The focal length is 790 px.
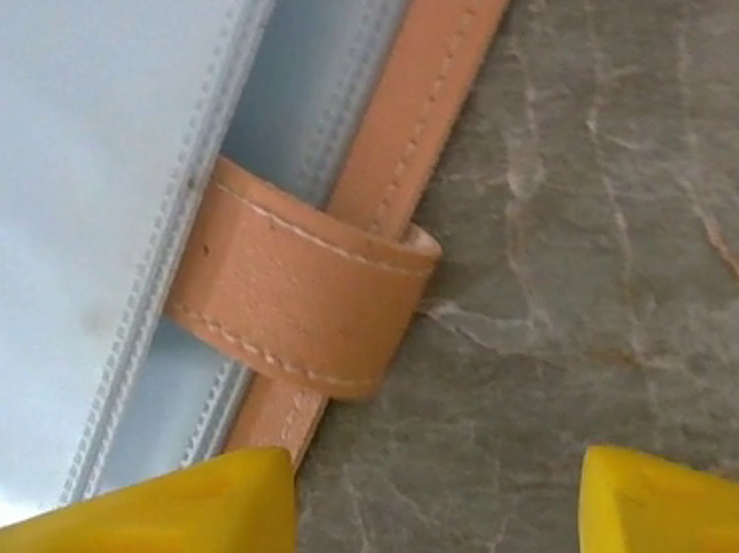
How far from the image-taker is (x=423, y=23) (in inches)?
3.89

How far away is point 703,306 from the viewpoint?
0.10 m

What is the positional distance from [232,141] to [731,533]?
7.7 centimetres

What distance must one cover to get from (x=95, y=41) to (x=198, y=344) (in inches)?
1.61

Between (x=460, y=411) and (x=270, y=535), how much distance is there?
37mm

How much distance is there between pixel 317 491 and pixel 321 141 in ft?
0.18

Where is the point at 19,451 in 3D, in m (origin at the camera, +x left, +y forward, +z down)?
(0.046, 0.110, 0.023)

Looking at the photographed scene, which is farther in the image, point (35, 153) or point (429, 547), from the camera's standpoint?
point (429, 547)

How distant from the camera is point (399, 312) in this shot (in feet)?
0.33

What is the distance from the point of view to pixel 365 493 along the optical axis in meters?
0.12

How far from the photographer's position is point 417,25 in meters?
0.10

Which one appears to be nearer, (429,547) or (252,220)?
(252,220)

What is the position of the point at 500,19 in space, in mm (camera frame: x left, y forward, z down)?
(-17, 98, -33)

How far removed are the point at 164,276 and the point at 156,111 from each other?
1.9 cm

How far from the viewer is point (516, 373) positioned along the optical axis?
0.361 ft

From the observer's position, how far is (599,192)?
100 mm

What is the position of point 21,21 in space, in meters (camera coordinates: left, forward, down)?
(0.041, 0.094, -0.030)

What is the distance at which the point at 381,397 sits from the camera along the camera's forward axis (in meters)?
0.12

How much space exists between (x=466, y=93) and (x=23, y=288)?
6.1cm

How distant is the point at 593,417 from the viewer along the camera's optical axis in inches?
4.29
